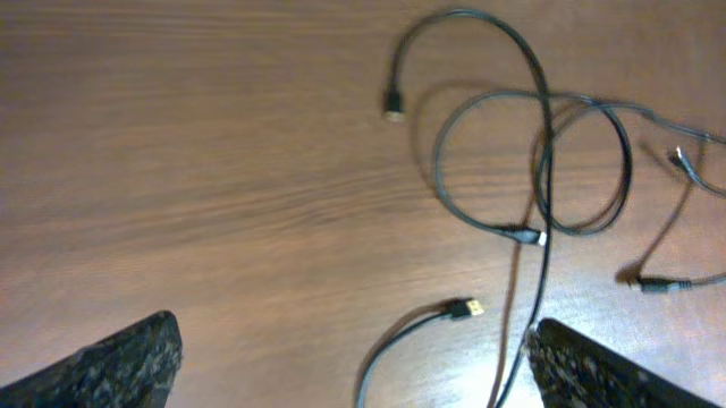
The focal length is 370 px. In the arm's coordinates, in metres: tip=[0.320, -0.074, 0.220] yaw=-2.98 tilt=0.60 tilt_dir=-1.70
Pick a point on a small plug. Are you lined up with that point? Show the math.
Small plug: pixel (462, 307)
Where the gripper would land if lowered vertically: (310, 273)
Error right in the picture ≈ 0.140 m
Error up in the picture ≈ -0.032 m
Picture right, in the arm's axes = (cos(yaw), sin(yaw)) = (cos(-2.98), sin(-2.98)) = (-0.987, -0.161)
Picture up, in the arm's axes = (-sin(yaw), cos(yaw)) = (0.161, -0.987)
Move = error right × picture right + error up × picture up = 0.140 × (-0.987, -0.161) + (-0.032) × (0.161, -0.987) = (-0.143, 0.009) m
Target = tip + move = (0.320, -0.074) + (-0.143, 0.009) = (0.177, -0.065) m
Length of the move = √((-0.143)² + 0.009²) = 0.143 m
Lined up (within 0.02 m)? 0.143 ≥ 0.02, so no
